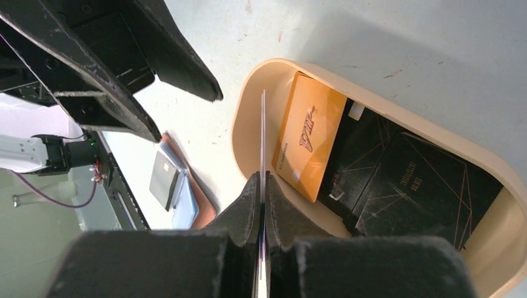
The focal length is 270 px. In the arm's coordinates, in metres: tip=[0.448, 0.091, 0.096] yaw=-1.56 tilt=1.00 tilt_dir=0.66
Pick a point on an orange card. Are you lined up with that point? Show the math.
Orange card: pixel (309, 141)
Spot straight below the gripper: (320, 163)
Offset right in the image ≈ -0.012 m
Offset up in the image ≈ 0.014 m
Image right, in the arm's axes = (cos(yaw), sin(yaw)) = (cos(-1.56), sin(-1.56)) = (0.011, -1.000)
Image up, in the arm's axes = (-sin(yaw), cos(yaw)) = (1.000, 0.011)
Move = offset right * image right + offset up * image up = -0.012 * (0.011, -1.000) + 0.014 * (1.000, 0.011) = (0.014, 0.012) m
Target = tip + move = (0.448, 0.091) + (0.014, 0.012) = (0.462, 0.103) m
Distance to move = sqrt(0.014^2 + 0.012^2) = 0.018 m
Lined up (within 0.02 m)? 0.018 < 0.02, so yes
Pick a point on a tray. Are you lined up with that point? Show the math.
Tray: pixel (248, 118)
Spot straight below the gripper: (320, 163)
Offset right in the image ≈ -0.067 m
Offset up in the image ≈ 0.031 m
Image right, in the arm's axes = (cos(yaw), sin(yaw)) = (cos(-1.56), sin(-1.56)) = (0.011, -1.000)
Image up, in the arm's axes = (-sin(yaw), cos(yaw)) = (1.000, 0.011)
Move = offset right * image right + offset up * image up = -0.067 * (0.011, -1.000) + 0.031 * (1.000, 0.011) = (0.030, 0.067) m
Target = tip + move = (0.448, 0.091) + (0.030, 0.067) = (0.478, 0.158) m
Distance to move = sqrt(0.030^2 + 0.067^2) = 0.073 m
Lined up (within 0.02 m)? 0.073 >= 0.02, so no
